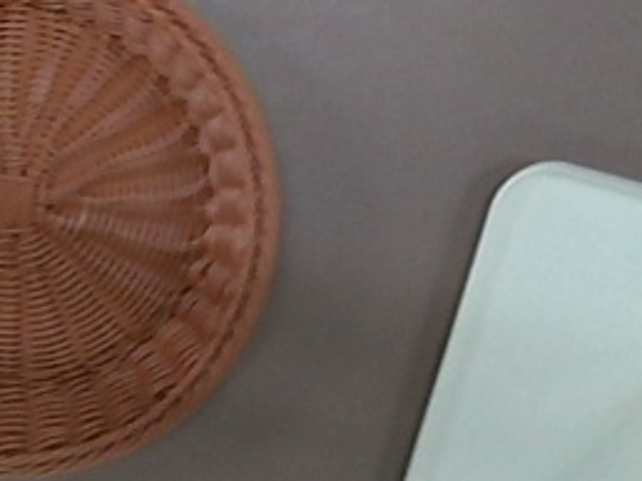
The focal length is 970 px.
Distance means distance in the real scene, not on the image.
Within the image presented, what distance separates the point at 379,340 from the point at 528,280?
3.63 inches

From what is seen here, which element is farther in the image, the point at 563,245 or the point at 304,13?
the point at 563,245

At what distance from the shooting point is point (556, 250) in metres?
0.579

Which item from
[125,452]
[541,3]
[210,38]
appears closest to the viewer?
[210,38]

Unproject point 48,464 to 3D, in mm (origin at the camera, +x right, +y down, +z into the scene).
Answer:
(-149, 123, 519)

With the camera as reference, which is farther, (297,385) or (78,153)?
(297,385)

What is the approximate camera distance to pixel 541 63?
56.1cm

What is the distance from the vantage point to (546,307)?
1.918 ft

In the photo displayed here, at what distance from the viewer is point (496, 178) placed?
0.570 meters

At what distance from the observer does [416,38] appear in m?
0.552

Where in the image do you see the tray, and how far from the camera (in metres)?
[578, 332], 0.589 metres

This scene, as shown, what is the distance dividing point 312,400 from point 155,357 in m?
0.101

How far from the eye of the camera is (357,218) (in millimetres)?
567

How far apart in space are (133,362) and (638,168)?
30.8 cm

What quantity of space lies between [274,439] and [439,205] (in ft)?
0.556

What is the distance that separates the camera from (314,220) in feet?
1.852

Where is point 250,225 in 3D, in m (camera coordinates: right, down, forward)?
(-0.038, -0.008, 0.507)

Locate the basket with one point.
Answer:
(8,235)

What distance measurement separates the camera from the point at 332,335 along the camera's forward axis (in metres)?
0.578
